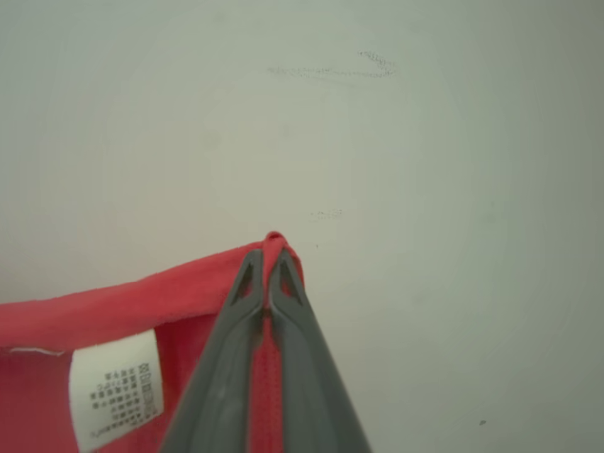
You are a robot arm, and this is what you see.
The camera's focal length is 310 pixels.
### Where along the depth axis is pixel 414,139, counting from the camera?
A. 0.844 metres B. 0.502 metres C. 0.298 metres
C

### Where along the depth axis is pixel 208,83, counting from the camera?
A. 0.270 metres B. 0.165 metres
A

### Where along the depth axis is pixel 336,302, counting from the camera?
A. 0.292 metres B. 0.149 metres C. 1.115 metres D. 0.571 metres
A

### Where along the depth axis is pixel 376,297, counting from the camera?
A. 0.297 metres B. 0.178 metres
A

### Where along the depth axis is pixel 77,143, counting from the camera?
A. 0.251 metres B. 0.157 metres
A

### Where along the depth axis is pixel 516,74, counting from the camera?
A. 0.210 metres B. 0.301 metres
B

